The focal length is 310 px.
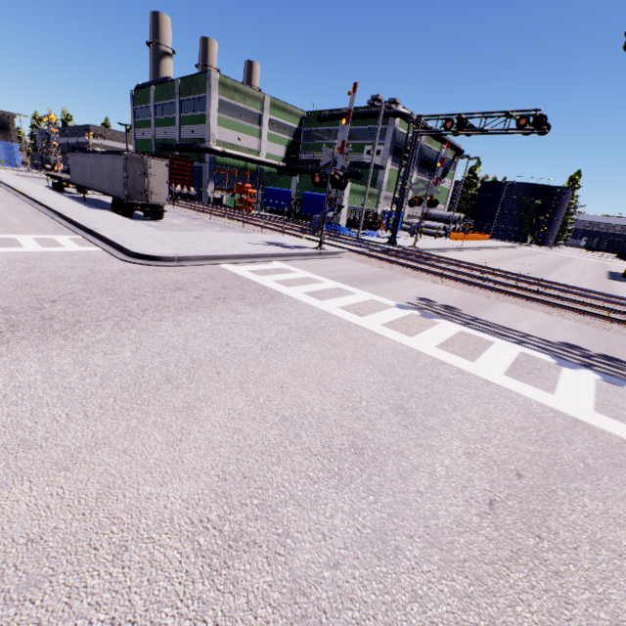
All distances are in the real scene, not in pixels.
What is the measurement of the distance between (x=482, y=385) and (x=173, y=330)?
5.80m

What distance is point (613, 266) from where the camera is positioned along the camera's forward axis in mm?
41781

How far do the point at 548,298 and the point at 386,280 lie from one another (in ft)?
23.7

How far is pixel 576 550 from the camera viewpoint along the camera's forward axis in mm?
2898

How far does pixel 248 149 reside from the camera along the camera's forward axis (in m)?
43.5

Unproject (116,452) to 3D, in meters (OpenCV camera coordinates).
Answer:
(-2.00, 1.42, 3.20)

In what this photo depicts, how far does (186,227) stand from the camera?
20.9m

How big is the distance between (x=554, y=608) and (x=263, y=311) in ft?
21.1

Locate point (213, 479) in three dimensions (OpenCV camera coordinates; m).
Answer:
(-0.97, 1.63, 3.06)

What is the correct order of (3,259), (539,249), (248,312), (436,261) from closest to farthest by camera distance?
(248,312) < (3,259) < (436,261) < (539,249)

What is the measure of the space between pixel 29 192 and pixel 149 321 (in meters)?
26.8

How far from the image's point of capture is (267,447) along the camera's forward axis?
354 cm

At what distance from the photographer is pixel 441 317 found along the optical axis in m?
9.18

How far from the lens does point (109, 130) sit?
69562mm

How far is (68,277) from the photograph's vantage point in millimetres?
7926

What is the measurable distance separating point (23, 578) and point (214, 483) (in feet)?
4.47

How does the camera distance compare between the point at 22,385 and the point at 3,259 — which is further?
the point at 3,259

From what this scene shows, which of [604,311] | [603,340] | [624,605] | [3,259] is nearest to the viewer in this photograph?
[624,605]

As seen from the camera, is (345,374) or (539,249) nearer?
(345,374)

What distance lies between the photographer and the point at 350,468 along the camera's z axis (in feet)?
11.3

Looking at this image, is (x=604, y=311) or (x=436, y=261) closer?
(x=604, y=311)

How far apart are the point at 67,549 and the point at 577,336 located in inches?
469

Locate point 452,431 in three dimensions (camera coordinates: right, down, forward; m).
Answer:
(1.90, 1.62, 4.27)
